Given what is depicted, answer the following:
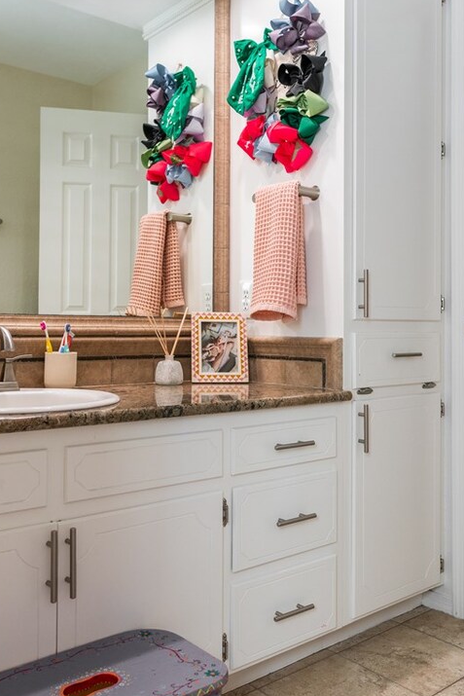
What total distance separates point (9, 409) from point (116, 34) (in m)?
1.44

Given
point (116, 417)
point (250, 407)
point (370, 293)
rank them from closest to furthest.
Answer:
point (116, 417)
point (250, 407)
point (370, 293)

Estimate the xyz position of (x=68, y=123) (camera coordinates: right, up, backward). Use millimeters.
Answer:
(-518, 713, -2176)

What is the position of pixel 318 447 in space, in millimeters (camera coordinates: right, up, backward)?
(256, -292, -2070)

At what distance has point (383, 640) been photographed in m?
2.28

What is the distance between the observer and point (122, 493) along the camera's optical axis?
1.61m

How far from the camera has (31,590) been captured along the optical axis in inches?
57.5

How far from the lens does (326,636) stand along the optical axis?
220 centimetres

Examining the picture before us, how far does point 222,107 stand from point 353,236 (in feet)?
2.60

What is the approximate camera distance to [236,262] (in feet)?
8.41

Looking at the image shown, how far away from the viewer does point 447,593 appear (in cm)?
249

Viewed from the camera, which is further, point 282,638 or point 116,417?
point 282,638

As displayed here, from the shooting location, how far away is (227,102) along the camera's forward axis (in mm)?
2550

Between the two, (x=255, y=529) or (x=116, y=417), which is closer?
(x=116, y=417)

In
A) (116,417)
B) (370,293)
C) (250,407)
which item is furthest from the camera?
(370,293)

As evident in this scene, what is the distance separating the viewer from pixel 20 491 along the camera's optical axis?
1445 millimetres

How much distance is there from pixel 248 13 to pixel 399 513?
1.85m

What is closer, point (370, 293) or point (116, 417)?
point (116, 417)

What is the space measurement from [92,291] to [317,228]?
75 centimetres

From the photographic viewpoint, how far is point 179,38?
2464 millimetres

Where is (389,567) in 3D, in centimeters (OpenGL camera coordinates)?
(52, -72, -231)

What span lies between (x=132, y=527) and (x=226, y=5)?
1953 mm

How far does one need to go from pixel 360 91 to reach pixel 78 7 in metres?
0.95
